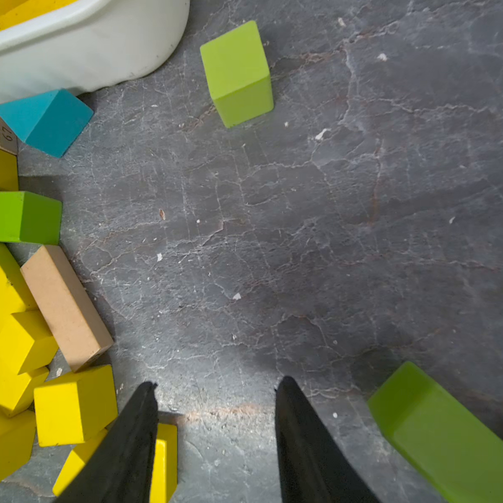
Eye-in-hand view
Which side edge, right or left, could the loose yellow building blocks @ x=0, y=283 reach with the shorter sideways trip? left
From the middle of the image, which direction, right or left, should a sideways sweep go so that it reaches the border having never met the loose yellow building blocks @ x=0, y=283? right
